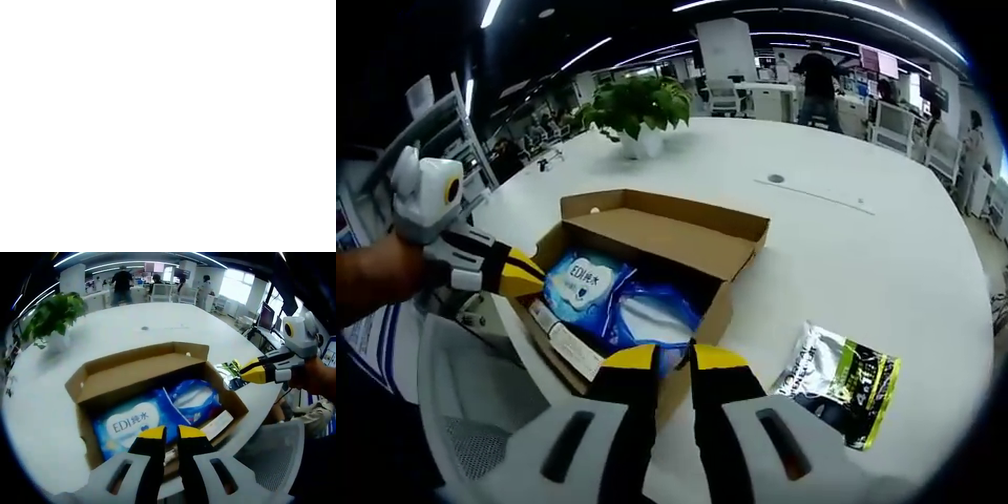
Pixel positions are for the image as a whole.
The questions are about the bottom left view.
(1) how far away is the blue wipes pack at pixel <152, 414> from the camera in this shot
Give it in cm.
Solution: Approx. 19.9 cm.
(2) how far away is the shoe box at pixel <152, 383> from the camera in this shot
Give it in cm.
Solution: Approx. 21.1 cm.
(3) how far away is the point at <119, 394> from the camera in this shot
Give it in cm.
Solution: Approx. 18.6 cm.
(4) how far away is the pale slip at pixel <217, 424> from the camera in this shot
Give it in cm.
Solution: Approx. 18.1 cm.
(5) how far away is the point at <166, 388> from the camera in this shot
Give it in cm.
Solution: Approx. 23.2 cm.
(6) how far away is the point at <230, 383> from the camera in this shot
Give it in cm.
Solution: Approx. 33.7 cm.
